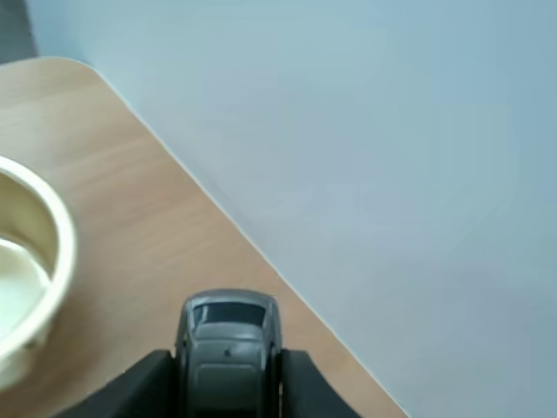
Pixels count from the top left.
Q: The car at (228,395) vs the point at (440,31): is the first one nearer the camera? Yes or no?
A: Yes
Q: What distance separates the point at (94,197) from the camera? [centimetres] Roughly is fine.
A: 38 cm
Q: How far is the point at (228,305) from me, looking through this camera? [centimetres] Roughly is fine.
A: 12 cm
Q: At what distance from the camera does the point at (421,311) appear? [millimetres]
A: 274 mm
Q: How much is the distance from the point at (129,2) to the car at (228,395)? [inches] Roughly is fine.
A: 14 in
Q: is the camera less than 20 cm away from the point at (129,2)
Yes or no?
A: No
